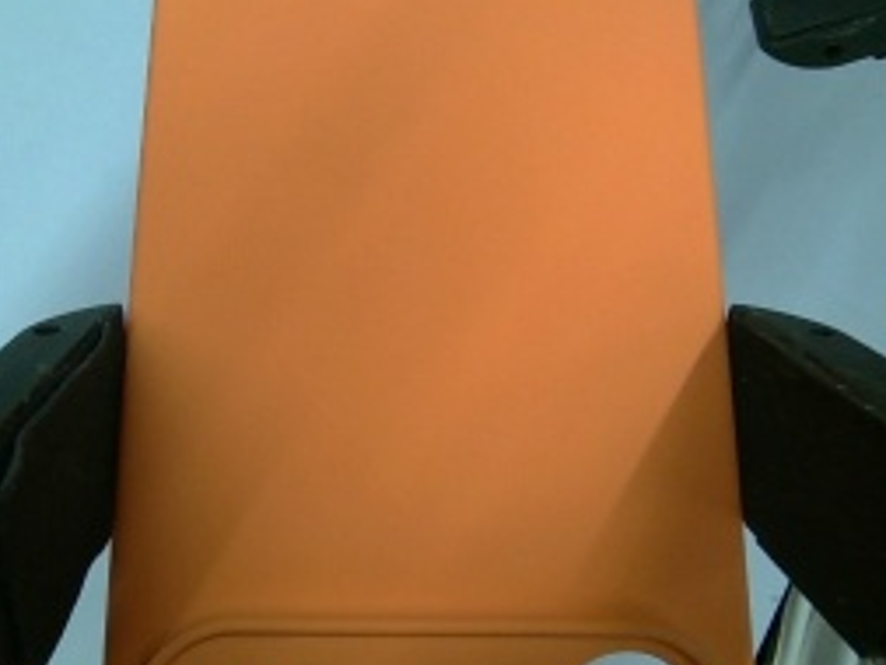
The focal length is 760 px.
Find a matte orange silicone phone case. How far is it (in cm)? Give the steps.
Location: (428, 516)
Endpoints: (131, 350), (723, 350)
Apparent size = 723 - 131 = 592 px
True size ~ 7.2 cm
Distance = focal length * true size / apparent size = 760 * 7.2 / 592 = 9.2 cm
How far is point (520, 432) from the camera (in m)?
0.090
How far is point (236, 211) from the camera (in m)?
0.094
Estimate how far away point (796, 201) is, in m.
0.243
